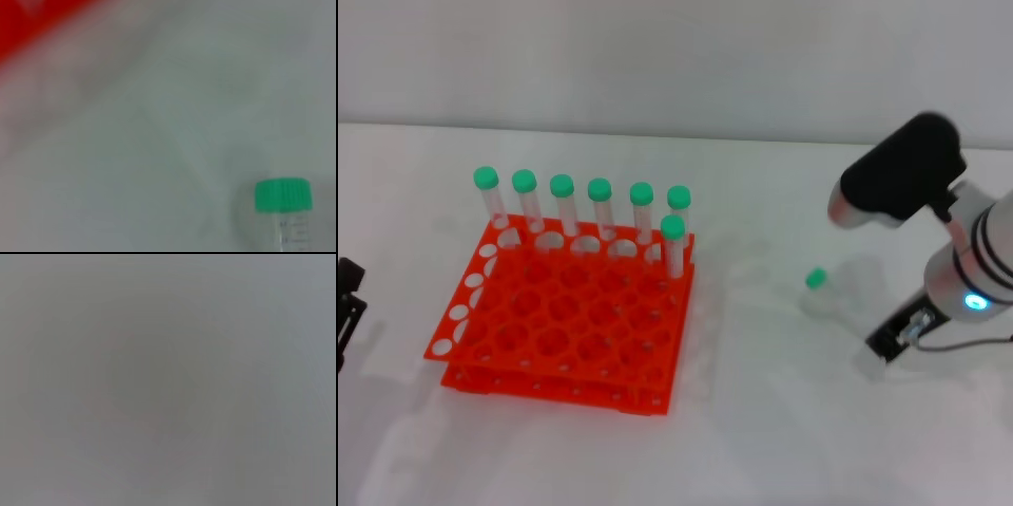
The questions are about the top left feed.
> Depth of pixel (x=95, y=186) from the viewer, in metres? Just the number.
0.217
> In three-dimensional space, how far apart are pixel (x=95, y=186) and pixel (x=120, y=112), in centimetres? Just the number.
3.7
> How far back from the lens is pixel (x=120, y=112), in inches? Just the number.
9.1
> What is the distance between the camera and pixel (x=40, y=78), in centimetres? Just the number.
23.3
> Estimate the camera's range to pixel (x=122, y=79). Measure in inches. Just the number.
9.3
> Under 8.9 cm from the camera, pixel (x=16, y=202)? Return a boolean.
false
